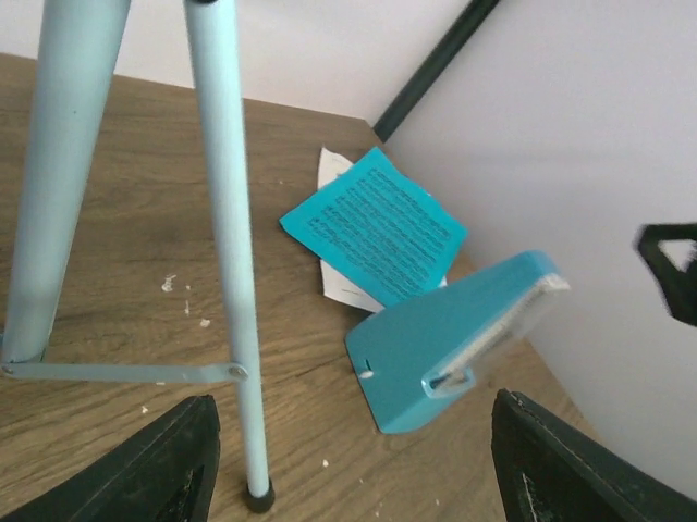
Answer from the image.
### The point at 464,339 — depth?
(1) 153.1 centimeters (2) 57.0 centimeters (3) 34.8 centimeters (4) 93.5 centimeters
(3)

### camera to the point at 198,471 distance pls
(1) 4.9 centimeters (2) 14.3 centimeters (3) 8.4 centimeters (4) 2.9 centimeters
(3)

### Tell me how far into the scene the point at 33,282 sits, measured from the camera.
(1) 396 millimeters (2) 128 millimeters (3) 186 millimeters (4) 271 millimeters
(3)

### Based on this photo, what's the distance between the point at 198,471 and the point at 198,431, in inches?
0.3 inches.

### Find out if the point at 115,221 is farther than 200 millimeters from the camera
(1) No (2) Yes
(2)

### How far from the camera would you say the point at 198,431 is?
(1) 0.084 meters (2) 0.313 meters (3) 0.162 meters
(1)

